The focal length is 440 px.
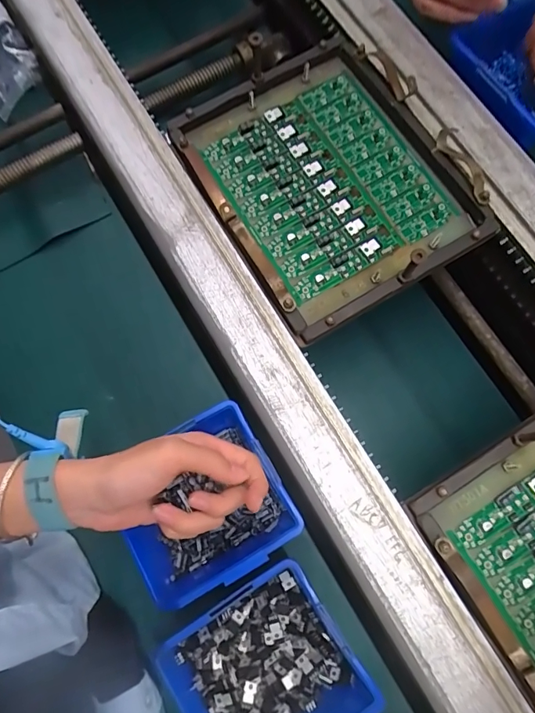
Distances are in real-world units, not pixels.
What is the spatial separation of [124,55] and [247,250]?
40.1 centimetres

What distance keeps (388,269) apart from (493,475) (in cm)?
16.6

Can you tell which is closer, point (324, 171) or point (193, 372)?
point (324, 171)

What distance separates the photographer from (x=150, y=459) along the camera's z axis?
0.833 feet

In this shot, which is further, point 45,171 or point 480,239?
point 45,171

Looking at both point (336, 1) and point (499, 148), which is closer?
point (499, 148)

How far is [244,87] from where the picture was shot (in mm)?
369

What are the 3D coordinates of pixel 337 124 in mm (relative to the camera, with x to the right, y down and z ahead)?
(59, -195, 379)

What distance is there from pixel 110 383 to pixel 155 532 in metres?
0.198

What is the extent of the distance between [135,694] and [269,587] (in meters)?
0.122

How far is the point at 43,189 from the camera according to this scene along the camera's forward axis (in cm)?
46.7

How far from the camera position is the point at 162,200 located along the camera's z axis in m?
0.346

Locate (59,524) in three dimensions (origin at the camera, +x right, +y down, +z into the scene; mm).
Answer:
(-132, 106, 272)

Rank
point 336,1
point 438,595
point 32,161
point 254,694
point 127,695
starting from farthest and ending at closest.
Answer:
point 32,161 > point 336,1 > point 254,694 > point 127,695 > point 438,595

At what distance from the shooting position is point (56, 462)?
0.876ft

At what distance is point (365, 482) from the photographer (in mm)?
295

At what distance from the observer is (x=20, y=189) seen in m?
0.458

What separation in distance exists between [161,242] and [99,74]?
17.5cm

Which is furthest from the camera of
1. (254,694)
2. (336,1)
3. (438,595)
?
(336,1)

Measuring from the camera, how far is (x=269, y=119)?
1.232 ft

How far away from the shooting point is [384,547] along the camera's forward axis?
282mm

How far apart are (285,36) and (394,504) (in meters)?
0.478

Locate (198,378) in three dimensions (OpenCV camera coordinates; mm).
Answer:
(-79, 26, 503)
